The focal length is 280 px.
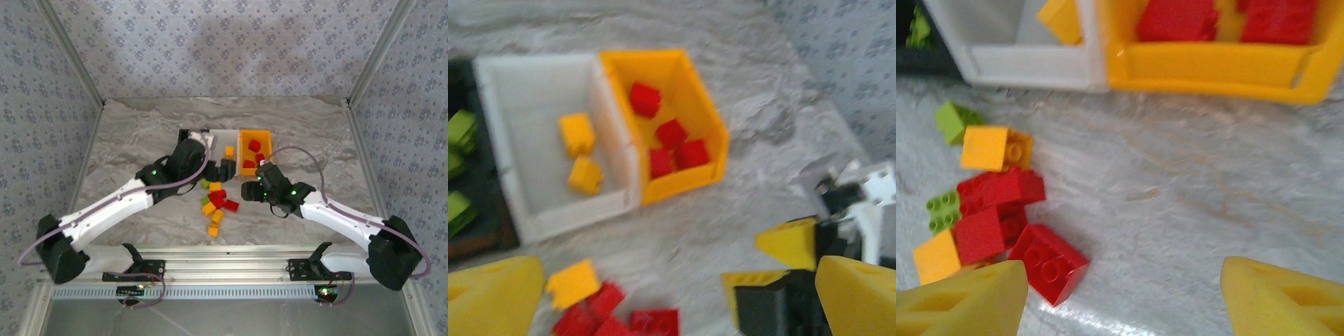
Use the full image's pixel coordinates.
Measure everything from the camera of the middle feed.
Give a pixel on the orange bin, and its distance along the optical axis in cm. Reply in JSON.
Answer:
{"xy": [686, 91], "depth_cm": 37.5}

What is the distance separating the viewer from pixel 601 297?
10.21 inches

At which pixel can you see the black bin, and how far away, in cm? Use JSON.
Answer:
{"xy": [495, 189], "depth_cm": 22.2}

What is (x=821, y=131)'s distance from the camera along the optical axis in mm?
531

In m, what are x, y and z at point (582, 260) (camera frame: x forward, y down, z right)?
(0.295, 0.099, -0.101)

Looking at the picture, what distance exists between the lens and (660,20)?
0.50 m

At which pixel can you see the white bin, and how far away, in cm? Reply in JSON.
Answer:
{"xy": [532, 119], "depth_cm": 33.5}

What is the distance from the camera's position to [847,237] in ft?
0.62

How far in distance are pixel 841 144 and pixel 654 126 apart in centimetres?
38.2

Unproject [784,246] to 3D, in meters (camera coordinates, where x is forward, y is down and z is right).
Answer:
(0.264, 0.076, 0.105)

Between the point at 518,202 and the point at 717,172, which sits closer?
the point at 518,202

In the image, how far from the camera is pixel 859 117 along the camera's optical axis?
0.62 meters

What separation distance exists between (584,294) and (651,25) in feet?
1.44

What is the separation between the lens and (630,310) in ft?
0.96

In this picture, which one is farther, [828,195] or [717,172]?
[717,172]

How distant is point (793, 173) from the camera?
1.506ft

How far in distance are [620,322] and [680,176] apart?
16.4cm

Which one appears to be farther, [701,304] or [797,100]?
[797,100]

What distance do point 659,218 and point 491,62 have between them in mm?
245

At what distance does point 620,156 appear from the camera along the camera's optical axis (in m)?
0.30
